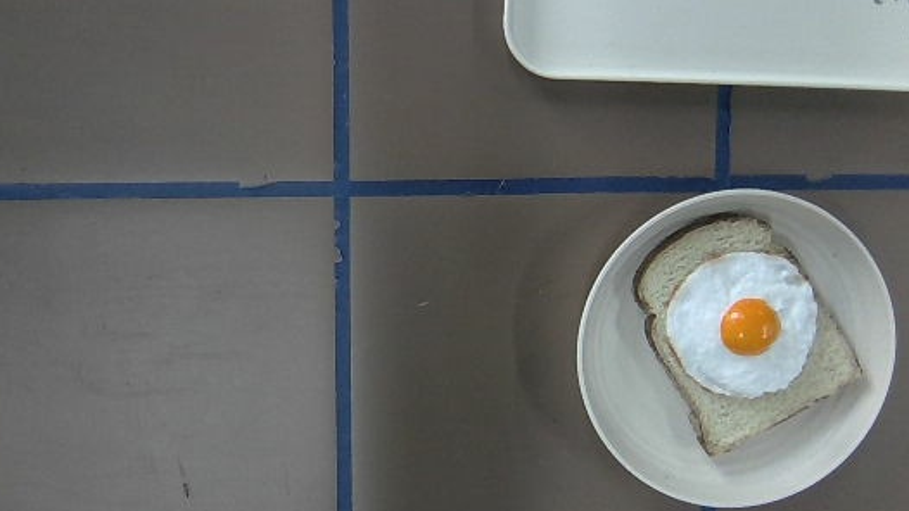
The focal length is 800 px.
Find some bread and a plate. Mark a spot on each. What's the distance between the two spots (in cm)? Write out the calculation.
Bread: pixel (726, 420), depth ~ 50.5 cm
Plate: pixel (629, 396), depth ~ 51.5 cm
Offset across the image ~ 6.0 cm
Depth offset = 51.5 - 50.5 = 1.0 cm
Total distance = sqrt(offset across the image**2 + depth offset**2) = sqrt(6.0**2 + 1.0**2) = 6.1 cm
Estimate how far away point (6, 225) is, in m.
0.504
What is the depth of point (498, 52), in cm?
49.8
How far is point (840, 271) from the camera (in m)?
0.501
